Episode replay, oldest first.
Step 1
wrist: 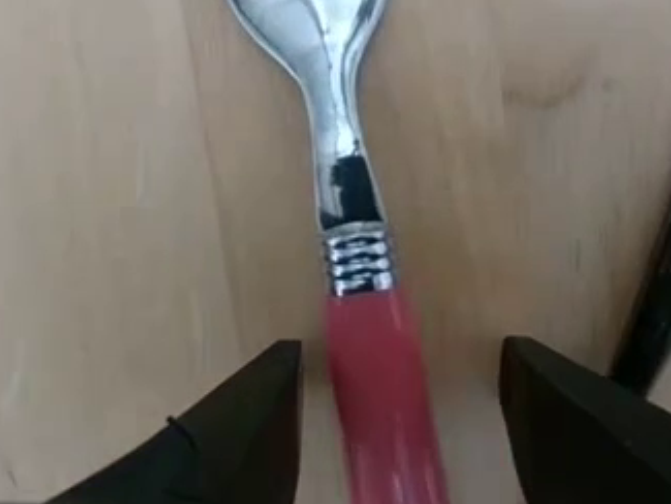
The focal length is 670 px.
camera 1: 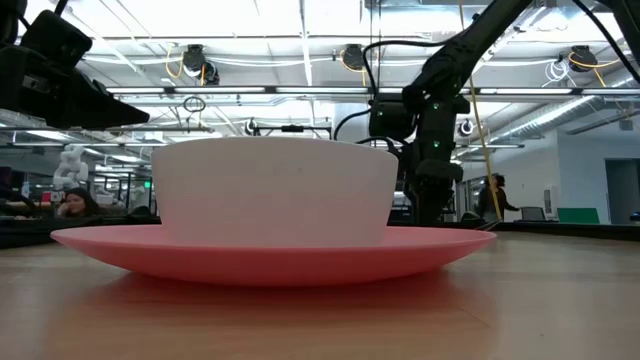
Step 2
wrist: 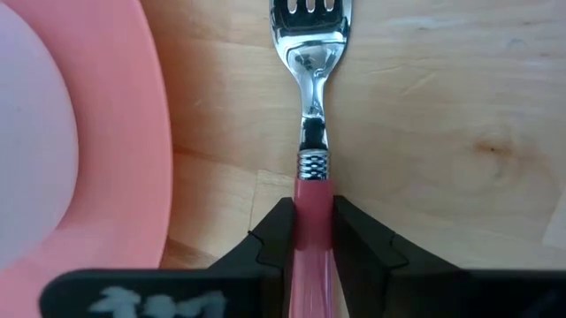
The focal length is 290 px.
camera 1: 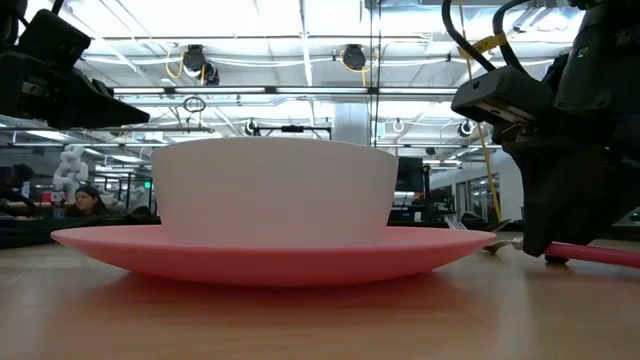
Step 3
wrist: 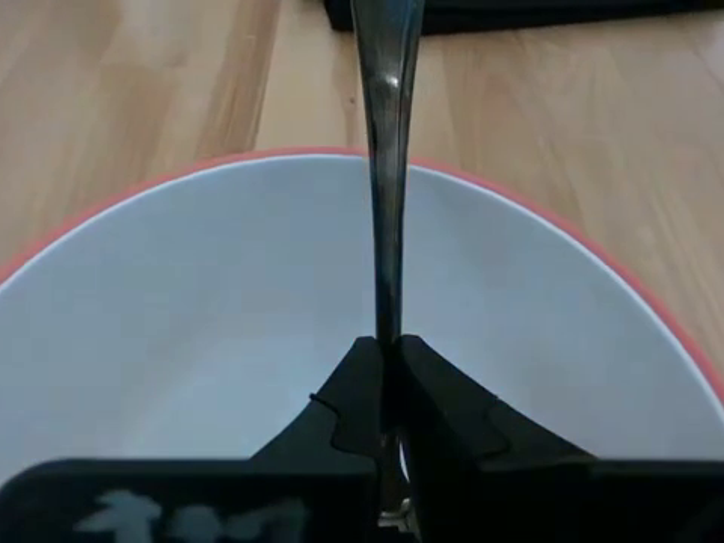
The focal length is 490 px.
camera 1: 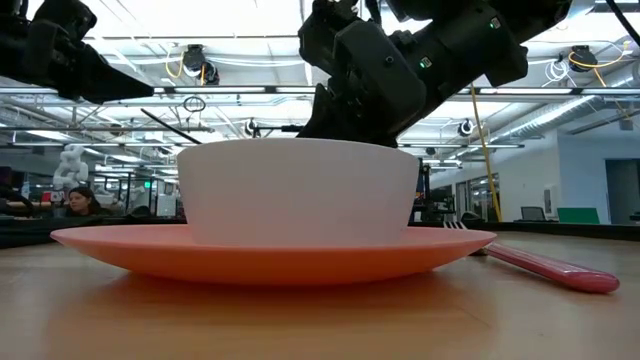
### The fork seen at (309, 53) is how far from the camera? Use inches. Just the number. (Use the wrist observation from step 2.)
3.4

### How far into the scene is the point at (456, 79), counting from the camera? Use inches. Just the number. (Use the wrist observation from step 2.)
3.1

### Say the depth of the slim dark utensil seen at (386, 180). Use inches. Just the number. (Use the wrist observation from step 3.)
3.6

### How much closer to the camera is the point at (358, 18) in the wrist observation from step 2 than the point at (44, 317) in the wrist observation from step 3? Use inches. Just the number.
1.3

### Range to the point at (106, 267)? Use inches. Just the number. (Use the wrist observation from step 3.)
5.0

